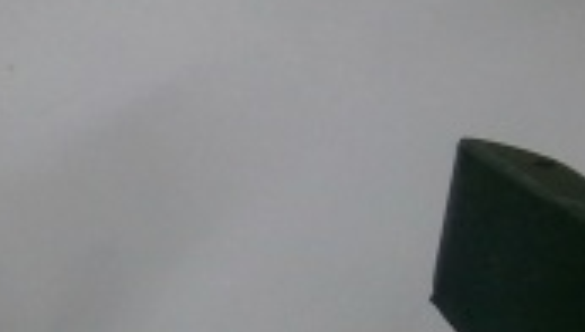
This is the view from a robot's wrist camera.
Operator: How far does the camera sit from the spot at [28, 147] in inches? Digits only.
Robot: 6.5
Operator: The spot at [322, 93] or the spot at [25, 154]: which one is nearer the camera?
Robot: spot at [25, 154]
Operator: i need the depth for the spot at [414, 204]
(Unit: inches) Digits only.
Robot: 8.2
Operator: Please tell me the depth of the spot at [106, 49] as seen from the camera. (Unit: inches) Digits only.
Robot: 7.3
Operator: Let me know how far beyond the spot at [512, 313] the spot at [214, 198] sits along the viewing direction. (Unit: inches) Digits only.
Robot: 3.2
